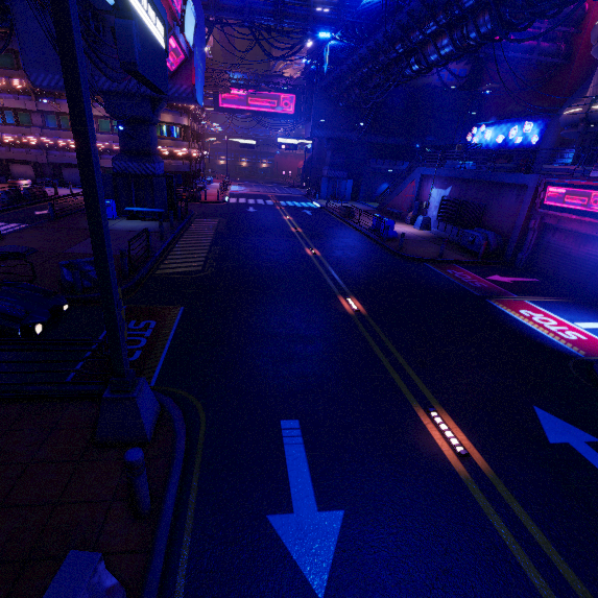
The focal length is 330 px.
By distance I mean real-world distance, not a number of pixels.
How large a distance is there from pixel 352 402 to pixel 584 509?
3.96m

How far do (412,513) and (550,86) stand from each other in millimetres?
42960

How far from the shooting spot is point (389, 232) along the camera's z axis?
75.7 feet

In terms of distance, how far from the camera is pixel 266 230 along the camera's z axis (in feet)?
77.6

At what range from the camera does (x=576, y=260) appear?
16.8 m

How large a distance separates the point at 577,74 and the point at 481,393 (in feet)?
126

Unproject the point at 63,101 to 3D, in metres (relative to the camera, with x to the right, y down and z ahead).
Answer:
(-23.10, -19.19, 32.53)

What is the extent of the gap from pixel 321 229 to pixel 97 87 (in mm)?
16686

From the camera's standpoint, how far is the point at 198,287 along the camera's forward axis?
40.9 feet

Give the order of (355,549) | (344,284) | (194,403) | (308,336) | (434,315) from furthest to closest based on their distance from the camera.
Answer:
(344,284)
(434,315)
(308,336)
(194,403)
(355,549)

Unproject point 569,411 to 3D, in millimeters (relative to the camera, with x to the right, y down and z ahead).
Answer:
(5986, 2525, 7572)

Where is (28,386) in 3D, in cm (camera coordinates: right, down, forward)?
(-533, 174, 630)

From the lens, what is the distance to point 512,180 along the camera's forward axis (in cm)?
1973

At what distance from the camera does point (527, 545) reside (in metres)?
4.64

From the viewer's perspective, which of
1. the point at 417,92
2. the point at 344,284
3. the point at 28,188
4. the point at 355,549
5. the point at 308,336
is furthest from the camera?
the point at 417,92

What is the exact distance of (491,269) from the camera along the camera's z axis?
18630 mm

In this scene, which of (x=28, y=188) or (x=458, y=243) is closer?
(x=458, y=243)

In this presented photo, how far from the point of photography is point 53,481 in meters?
4.54

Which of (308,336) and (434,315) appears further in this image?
(434,315)

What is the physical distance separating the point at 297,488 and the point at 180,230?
742 inches

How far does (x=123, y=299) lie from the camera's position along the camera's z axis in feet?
35.8

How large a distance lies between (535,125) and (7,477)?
1746 inches
